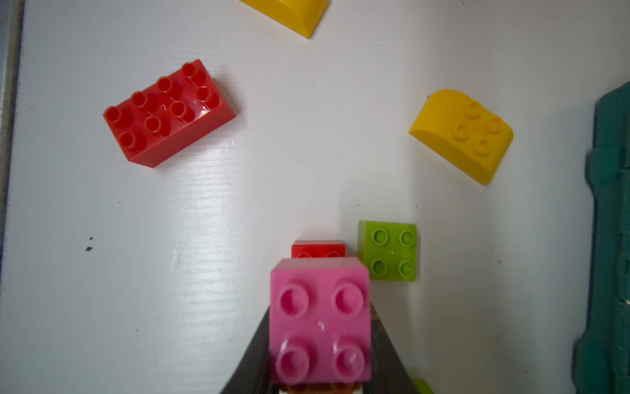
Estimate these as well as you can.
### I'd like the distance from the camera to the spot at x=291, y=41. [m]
0.154 meters

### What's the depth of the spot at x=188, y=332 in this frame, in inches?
5.4 inches

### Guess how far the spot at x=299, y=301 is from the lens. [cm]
6.8 centimeters

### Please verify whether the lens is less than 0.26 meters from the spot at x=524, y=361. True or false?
true

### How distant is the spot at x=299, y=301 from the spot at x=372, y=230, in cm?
7.2 centimeters

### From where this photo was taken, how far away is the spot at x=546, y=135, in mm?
161 millimeters

